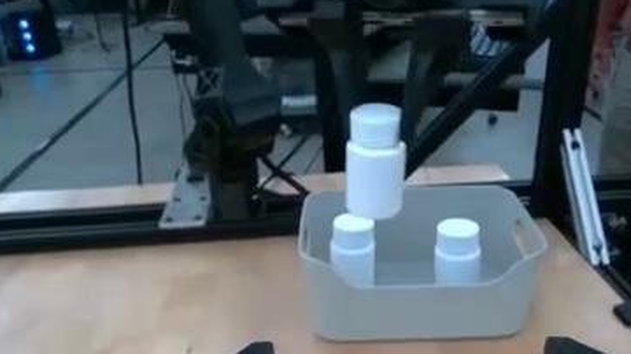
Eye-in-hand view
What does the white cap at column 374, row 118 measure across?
3.0 centimetres.
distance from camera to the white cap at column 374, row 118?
36.1 centimetres.
